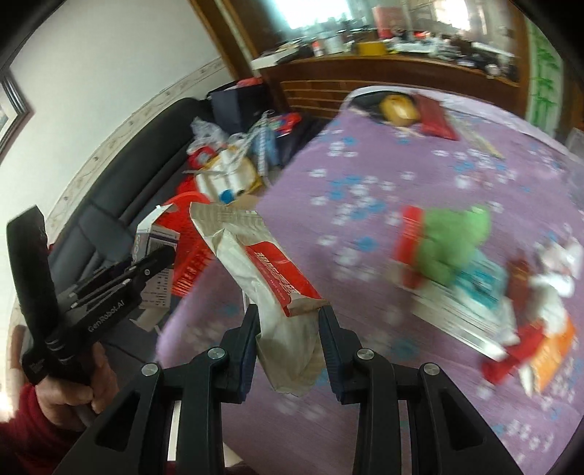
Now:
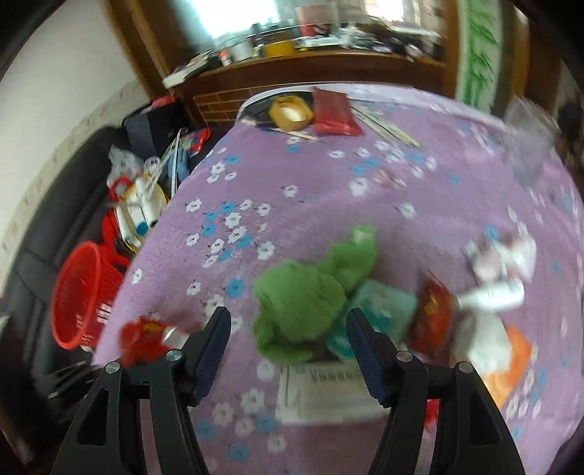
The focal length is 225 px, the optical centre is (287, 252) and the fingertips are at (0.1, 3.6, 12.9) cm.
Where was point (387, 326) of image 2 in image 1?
[489, 283]
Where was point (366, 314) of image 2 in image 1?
[477, 271]
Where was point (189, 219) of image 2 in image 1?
[314, 183]
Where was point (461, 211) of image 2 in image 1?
[532, 216]
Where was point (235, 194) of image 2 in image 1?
[358, 170]
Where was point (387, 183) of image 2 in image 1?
[480, 183]
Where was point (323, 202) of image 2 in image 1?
[435, 189]
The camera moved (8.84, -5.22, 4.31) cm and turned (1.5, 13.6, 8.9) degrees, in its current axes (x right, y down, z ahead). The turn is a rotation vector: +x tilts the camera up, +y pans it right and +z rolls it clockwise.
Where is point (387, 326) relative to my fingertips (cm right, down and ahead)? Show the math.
Match in image 1: (489, 283)
Lens distortion: too large to triangulate
Depth by eye ≈ 16.3 cm
Right of the camera ≈ 8.1 cm
Down from the camera ≈ 6.1 cm
From the fingertips = (right, down, depth) − fingertips = (8.1, 6.1, 16.3) − (0.1, 3.6, 12.9) = (8.0, 2.5, 3.4) cm
Between the fingers? no
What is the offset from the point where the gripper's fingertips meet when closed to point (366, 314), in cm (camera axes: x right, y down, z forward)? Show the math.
Match in image 1: (477, 271)
Lens distortion: too large to triangulate
Depth by eye ≈ 17.5 cm
Right of the camera ≈ 6.6 cm
Down from the camera ≈ 5.2 cm
From the fingertips = (right, down, depth) − fingertips = (6.6, 5.2, 17.5) − (0.1, 3.6, 12.9) = (6.5, 1.6, 4.6) cm
Between the fingers? no
